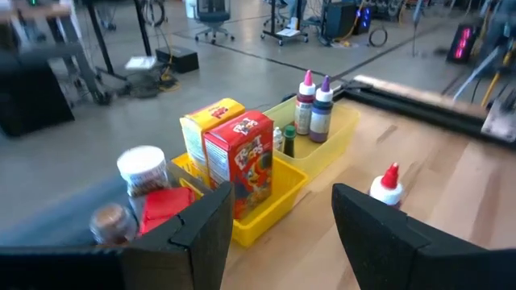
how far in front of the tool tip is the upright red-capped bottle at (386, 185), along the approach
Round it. 0.12 metres.
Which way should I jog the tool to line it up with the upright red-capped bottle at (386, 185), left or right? Right.
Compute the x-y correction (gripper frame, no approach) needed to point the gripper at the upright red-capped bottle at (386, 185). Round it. 0.11 metres right, 0.06 metres down.
